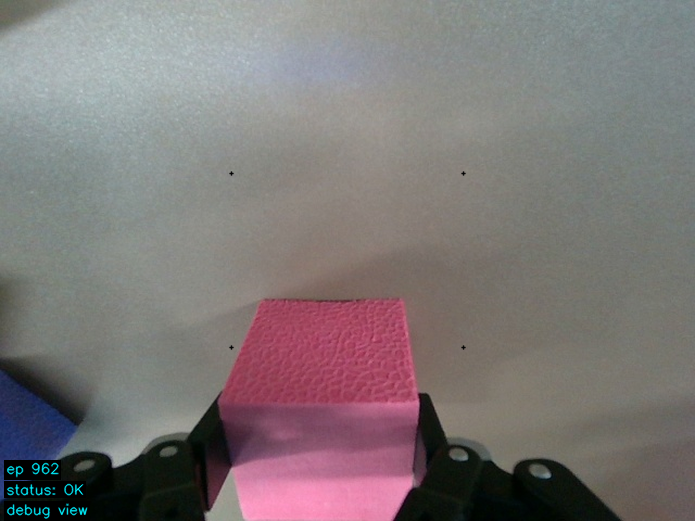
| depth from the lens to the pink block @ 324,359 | 14.0 centimeters |
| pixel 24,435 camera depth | 19.3 centimeters |
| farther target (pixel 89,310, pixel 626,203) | pixel 89,310 |
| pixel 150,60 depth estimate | 13.7 centimeters |
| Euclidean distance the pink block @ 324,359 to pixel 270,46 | 10.3 centimeters |
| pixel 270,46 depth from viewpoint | 13.4 centimeters |
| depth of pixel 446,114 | 14.2 centimeters |
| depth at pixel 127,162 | 15.2 centimeters |
